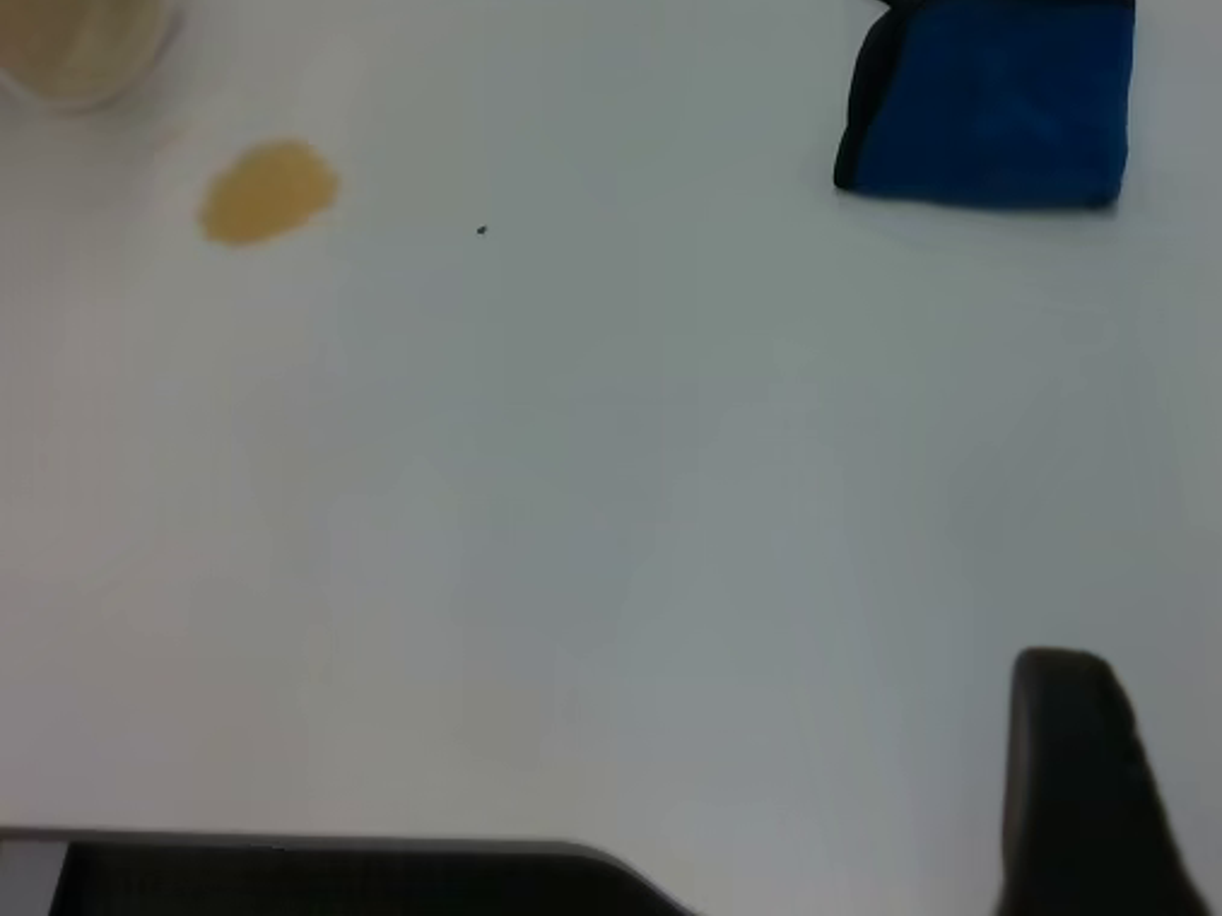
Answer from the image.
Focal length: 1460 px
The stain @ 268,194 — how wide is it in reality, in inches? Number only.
2.2
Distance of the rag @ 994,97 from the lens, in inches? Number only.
23.4
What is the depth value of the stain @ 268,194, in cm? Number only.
61.7
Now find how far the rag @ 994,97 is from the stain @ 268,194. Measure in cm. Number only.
30.3
